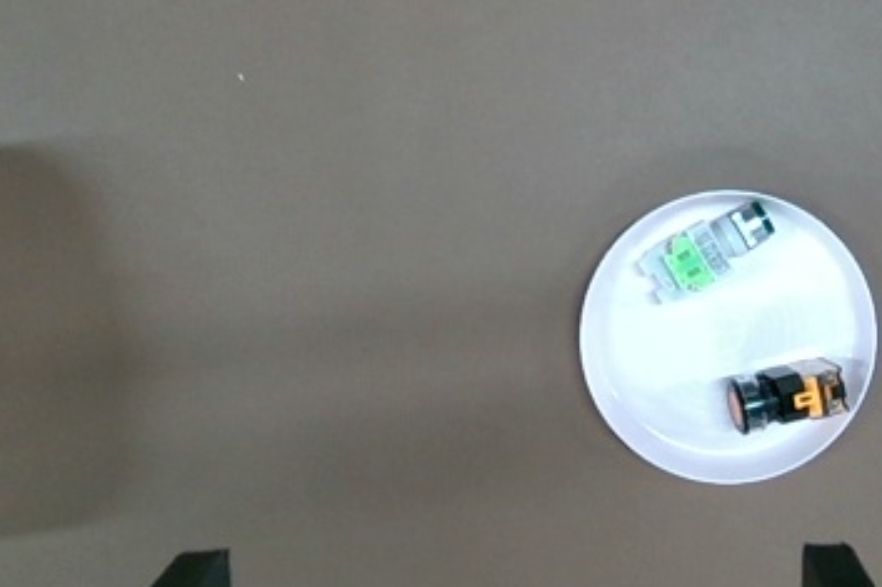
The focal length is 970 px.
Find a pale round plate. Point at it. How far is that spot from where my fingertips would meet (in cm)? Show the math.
Where the fingertips would meet: at (516, 565), depth: about 16.4 cm
Pale round plate: at (660, 360), depth: about 62.2 cm
Forward = object depth - fingertip depth = 62.2 - 16.4 = 45.8 cm
Right of the fingertips: about 6.2 cm
Down from the fingertips: about 3.5 cm
Total distance = sqrt(forward^2 + right^2 + down^2) = sqrt(45.8^2 + 6.2^2 + 3.5^2) = 46.4 cm
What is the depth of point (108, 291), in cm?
63.4
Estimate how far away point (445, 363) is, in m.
0.628
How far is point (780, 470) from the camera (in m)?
0.603
